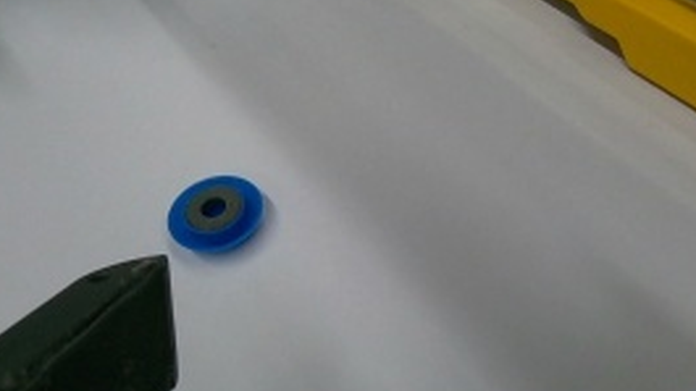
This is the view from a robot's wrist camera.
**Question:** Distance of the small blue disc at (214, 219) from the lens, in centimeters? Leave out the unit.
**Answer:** 17.3

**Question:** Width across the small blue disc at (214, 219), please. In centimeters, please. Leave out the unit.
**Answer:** 2.9

